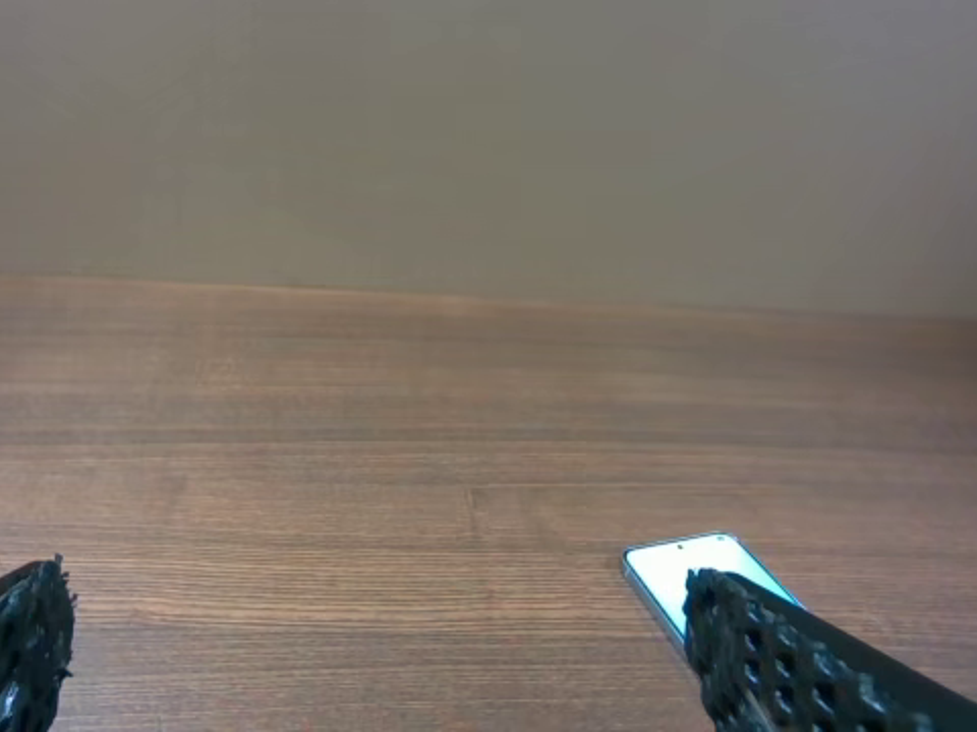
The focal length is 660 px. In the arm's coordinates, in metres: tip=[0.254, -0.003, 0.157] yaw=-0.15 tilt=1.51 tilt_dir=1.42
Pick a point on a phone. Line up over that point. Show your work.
Phone: at (660, 562)
Spot straight below the gripper: below the image
Error right in the image ≈ 0.148 m
Error up in the image ≈ 0.175 m
Image right, in the arm's axes = (cos(yaw), sin(yaw)) = (cos(-0.15), sin(-0.15)) = (0.989, -0.149)
Image up, in the arm's axes = (-sin(yaw), cos(yaw)) = (0.149, 0.989)
Move = error right × image right + error up × image up = 0.148 × (0.989, -0.149) + 0.175 × (0.149, 0.989) = (0.172, 0.151) m
Target = tip + move = (0.254, -0.003) + (0.172, 0.151) = (0.426, 0.148) m
Length of the move = √(0.172² + 0.151²) = 0.229 m
Lined up before the move (within 0.02 m)? 0.229 ≥ 0.02, so no
